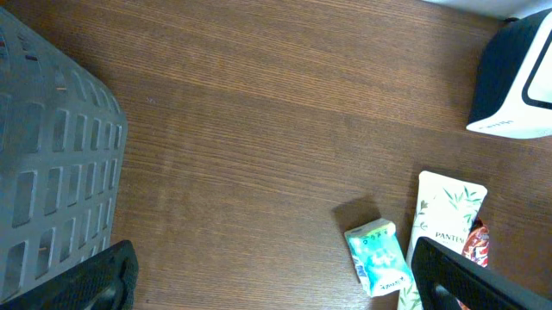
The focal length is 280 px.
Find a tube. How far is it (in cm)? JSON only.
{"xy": [451, 197], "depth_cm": 31.3}
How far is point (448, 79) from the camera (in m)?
0.340
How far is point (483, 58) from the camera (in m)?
0.336
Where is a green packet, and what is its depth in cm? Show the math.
Pixel: (384, 272)
Endpoints: (367, 224), (391, 291)
Size in pixels = √((391 - 367)² + (291 - 224)²) = 71 px
Actual size ≈ 7.5 cm
Distance = focal length × actual size / size in pixels = 280 × 7.5 / 71 = 29.6 cm
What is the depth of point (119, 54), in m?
0.304
